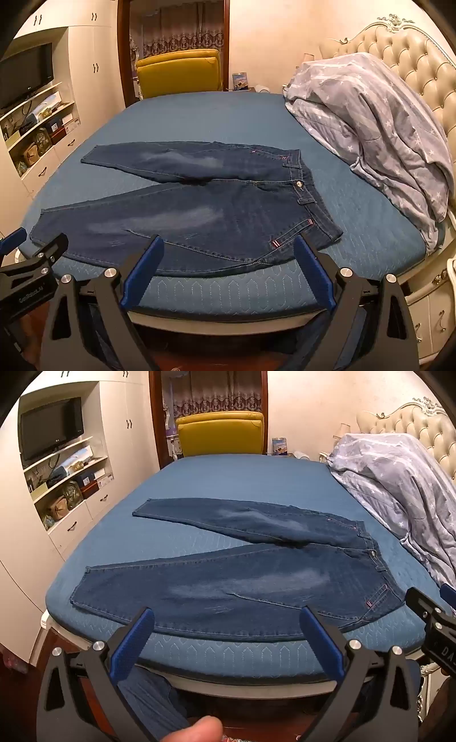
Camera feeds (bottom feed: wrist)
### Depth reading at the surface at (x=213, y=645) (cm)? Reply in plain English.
Roughly 31.1 cm.

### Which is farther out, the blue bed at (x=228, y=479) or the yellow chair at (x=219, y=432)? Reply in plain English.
The more distant is the yellow chair.

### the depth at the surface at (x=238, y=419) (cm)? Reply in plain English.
Somewhere near 124.9 cm.

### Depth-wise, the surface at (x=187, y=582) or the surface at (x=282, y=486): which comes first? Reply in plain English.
That would be the surface at (x=187, y=582).

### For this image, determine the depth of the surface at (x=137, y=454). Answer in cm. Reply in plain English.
Looks like 185.9 cm.

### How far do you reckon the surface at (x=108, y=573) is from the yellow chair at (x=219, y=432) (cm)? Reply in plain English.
Looks like 156.7 cm.

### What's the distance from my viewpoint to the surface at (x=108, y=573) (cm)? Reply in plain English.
It's roughly 44.1 cm from the lens.

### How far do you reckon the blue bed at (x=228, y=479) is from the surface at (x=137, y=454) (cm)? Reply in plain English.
I'd say 179.2 cm.

